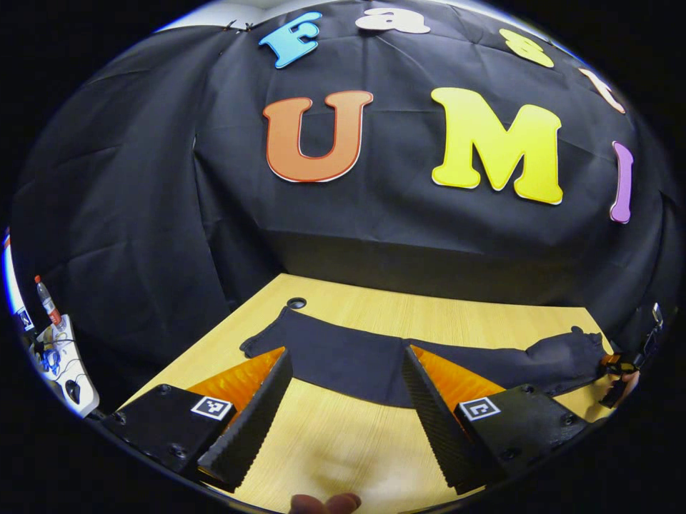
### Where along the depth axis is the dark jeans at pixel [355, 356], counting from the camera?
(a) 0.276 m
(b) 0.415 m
(b) 0.415 m

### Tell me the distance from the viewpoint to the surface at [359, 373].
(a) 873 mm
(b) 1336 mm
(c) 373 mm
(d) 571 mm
(c) 373 mm

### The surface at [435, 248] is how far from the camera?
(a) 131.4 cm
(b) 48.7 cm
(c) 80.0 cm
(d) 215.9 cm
(b) 48.7 cm

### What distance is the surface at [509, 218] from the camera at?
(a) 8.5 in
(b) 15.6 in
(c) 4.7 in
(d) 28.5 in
(b) 15.6 in

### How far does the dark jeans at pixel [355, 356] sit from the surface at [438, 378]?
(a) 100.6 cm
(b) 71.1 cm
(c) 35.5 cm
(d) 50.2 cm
(c) 35.5 cm

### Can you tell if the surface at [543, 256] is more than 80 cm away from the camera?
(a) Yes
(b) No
(b) No

